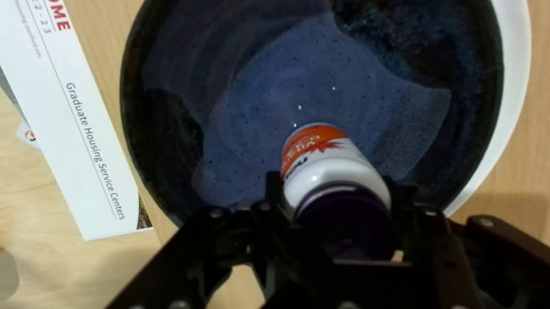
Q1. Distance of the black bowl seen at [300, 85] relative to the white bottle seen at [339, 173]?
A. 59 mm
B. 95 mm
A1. B. 95 mm

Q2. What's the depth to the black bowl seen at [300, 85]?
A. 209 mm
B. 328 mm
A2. A. 209 mm

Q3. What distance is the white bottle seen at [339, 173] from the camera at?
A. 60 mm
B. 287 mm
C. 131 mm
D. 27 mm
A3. C. 131 mm

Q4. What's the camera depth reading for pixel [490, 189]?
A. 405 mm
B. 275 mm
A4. B. 275 mm

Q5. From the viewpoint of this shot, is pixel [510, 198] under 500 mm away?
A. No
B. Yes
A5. B. Yes

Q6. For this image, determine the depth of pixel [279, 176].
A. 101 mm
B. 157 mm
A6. B. 157 mm

